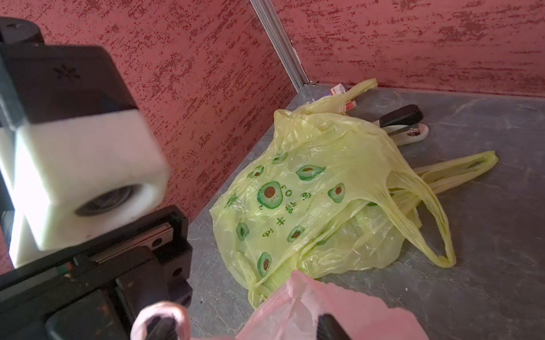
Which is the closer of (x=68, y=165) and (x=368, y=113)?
(x=68, y=165)

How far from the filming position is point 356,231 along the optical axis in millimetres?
448

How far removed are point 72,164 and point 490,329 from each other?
0.44 m

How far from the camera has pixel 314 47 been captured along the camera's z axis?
2.434 ft

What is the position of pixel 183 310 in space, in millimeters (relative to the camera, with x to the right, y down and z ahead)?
(-31, 45, 88)

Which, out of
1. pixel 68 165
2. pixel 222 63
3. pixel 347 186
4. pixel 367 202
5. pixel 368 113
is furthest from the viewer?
pixel 222 63

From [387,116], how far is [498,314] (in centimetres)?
31.8

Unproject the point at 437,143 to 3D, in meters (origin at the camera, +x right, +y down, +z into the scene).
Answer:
(0.286, -0.042, 0.510)

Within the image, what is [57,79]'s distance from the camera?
0.06m

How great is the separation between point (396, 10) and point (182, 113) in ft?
1.64

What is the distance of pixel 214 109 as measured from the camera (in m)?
0.73

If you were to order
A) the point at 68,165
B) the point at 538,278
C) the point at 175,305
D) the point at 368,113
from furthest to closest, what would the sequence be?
the point at 368,113 → the point at 538,278 → the point at 175,305 → the point at 68,165

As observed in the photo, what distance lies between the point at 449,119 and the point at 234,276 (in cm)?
49.0

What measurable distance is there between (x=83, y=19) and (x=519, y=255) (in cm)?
78.4

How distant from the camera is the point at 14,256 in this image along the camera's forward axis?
0.311 ft

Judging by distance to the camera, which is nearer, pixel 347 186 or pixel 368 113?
pixel 347 186

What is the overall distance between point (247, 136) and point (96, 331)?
74.3 centimetres

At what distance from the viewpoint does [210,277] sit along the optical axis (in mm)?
575

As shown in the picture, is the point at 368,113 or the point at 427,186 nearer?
the point at 427,186

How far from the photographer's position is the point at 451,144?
19.49 inches

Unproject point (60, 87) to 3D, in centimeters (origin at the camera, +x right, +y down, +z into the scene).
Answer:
(-5.5, -2.0, 6.4)

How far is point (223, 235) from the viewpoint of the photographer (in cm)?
59.8

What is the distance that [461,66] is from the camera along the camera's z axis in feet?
1.75
